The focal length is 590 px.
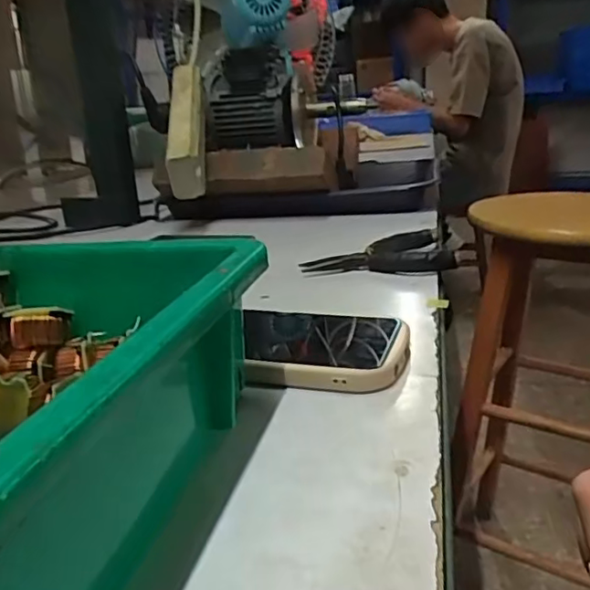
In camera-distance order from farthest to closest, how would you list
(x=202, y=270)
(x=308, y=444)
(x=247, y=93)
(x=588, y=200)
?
(x=588, y=200) > (x=247, y=93) > (x=202, y=270) > (x=308, y=444)

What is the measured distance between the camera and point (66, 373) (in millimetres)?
287

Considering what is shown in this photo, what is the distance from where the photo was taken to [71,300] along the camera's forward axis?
0.31 m

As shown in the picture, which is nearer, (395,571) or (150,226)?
(395,571)

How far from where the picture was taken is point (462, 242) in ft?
7.79

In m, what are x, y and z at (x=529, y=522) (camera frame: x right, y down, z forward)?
(0.482, 0.469, 1.212)

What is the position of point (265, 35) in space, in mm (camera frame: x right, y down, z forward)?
(-49, -427, 968)

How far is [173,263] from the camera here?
296mm

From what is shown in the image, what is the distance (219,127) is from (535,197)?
0.51 metres

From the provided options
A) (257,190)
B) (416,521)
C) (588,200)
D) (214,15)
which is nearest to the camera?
(416,521)

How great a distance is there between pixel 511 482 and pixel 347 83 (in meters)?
1.89

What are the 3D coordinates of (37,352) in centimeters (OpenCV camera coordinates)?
(-12.8, 2.9, 29.3)

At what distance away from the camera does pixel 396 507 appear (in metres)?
0.21

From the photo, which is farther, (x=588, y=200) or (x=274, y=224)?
(x=588, y=200)

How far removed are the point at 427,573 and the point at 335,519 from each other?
3.8cm

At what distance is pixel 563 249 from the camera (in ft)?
2.58

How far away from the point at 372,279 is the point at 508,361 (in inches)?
25.78

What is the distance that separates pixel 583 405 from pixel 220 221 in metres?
1.39

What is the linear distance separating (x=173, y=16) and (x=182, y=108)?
1.794ft

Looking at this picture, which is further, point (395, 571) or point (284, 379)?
point (284, 379)

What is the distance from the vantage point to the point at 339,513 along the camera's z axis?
0.21 meters

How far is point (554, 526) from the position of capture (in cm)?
118.8

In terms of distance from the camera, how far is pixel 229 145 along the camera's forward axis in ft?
2.69
